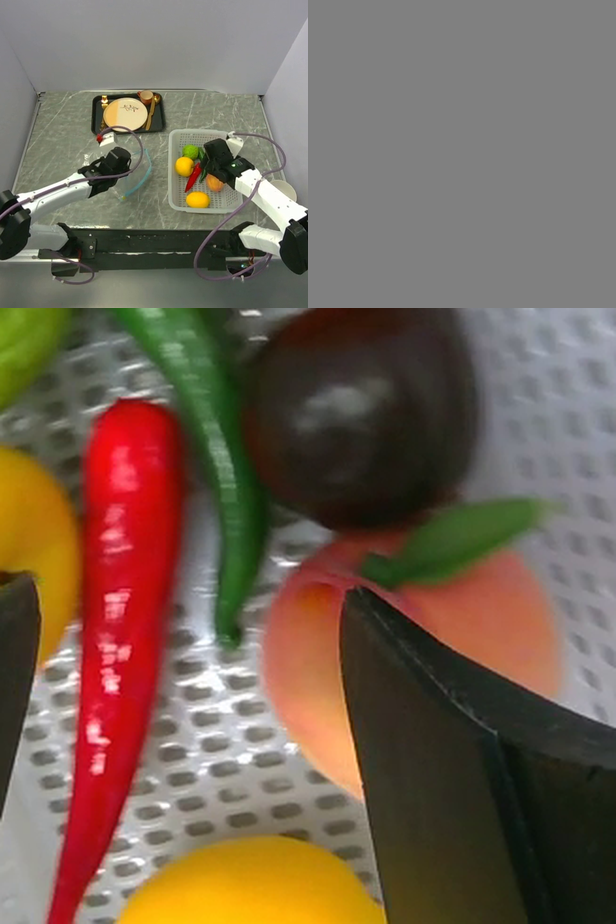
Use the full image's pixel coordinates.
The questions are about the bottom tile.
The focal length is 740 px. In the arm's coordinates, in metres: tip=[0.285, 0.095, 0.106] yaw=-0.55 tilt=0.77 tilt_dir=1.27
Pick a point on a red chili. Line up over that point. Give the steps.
Red chili: pixel (122, 576)
Spot straight below the gripper: (252, 544)
Gap right in the picture ~ -0.036 m
Gap up in the picture ~ -0.009 m
Picture right, in the arm's axes = (cos(yaw), sin(yaw)) = (cos(-0.55), sin(-0.55)) = (0.853, -0.523)
Picture up, in the arm's axes = (-sin(yaw), cos(yaw)) = (0.523, 0.853)
Move = gap right * picture right + gap up * picture up = -0.036 * (0.853, -0.523) + (-0.009) * (0.523, 0.853) = (-0.035, 0.011) m
Goal = tip + move = (0.285, 0.095) + (-0.035, 0.011) = (0.250, 0.106) m
Length of the move = sqrt((-0.035)**2 + 0.011**2) = 0.037 m
Lined up to begin with (within 0.02 m)? 0.037 >= 0.02, so no
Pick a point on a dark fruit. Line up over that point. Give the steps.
Dark fruit: pixel (356, 402)
Spot straight below the gripper: (252, 544)
Gap right in the picture ~ 0.032 m
Gap up in the picture ~ 0.040 m
Picture right, in the arm's axes = (cos(yaw), sin(yaw)) = (cos(-0.55), sin(-0.55)) = (0.853, -0.523)
Picture up, in the arm's axes = (-sin(yaw), cos(yaw)) = (0.523, 0.853)
Move = gap right * picture right + gap up * picture up = 0.032 * (0.853, -0.523) + 0.040 * (0.523, 0.853) = (0.048, 0.017) m
Goal = tip + move = (0.285, 0.095) + (0.048, 0.017) = (0.333, 0.112) m
Length of the move = sqrt(0.048**2 + 0.017**2) = 0.051 m
Lined up to begin with (within 0.02 m)? 0.051 >= 0.02, so no
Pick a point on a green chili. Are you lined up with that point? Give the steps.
Green chili: pixel (161, 313)
Spot straight below the gripper: (252, 544)
Gap right in the picture ~ -0.024 m
Gap up in the picture ~ 0.065 m
Picture right, in the arm's axes = (cos(yaw), sin(yaw)) = (cos(-0.55), sin(-0.55)) = (0.853, -0.523)
Picture up, in the arm's axes = (-sin(yaw), cos(yaw)) = (0.523, 0.853)
Move = gap right * picture right + gap up * picture up = -0.024 * (0.853, -0.523) + 0.065 * (0.523, 0.853) = (0.014, 0.068) m
Goal = tip + move = (0.285, 0.095) + (0.014, 0.068) = (0.299, 0.163) m
Length of the move = sqrt(0.014**2 + 0.068**2) = 0.069 m
Lined up (within 0.02 m)? 0.069 >= 0.02, so no
